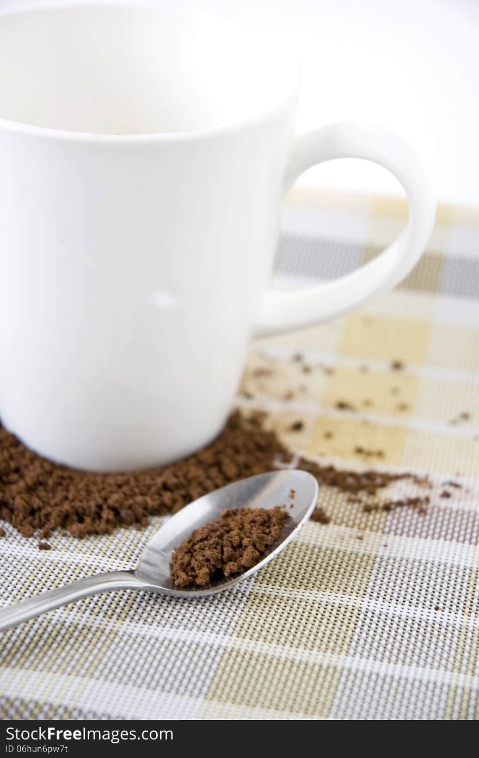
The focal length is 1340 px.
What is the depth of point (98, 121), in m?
0.38
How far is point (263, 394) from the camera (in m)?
0.42
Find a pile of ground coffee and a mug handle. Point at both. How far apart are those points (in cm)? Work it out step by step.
Pile of ground coffee: pixel (226, 545), depth ~ 32.4 cm
Mug handle: pixel (384, 264), depth ~ 36.1 cm
Offset across the image ~ 8.2 cm
Depth offset = 36.1 - 32.4 = 3.7 cm
Straight-line distance = sqrt(offset across the image**2 + depth offset**2) = sqrt(8.2**2 + 3.7**2) = 9.0 cm
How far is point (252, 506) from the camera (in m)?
0.34
